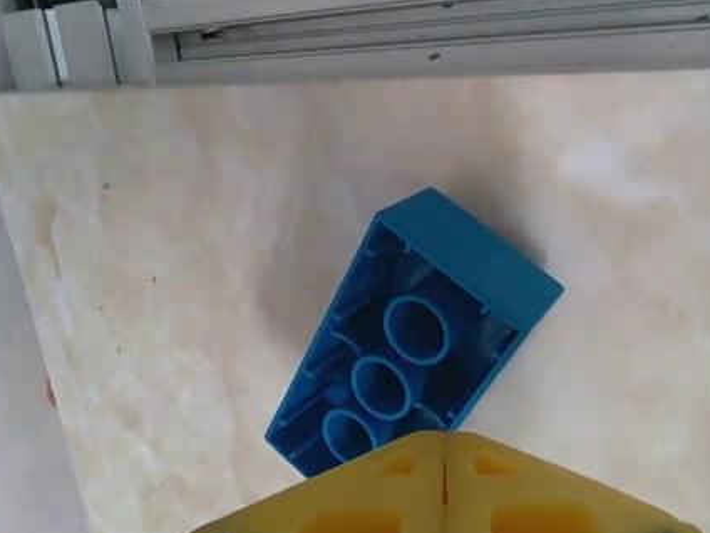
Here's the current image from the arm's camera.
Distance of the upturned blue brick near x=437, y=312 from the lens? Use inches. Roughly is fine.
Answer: About 4in from the camera.
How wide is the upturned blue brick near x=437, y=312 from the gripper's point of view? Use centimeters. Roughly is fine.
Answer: 3cm
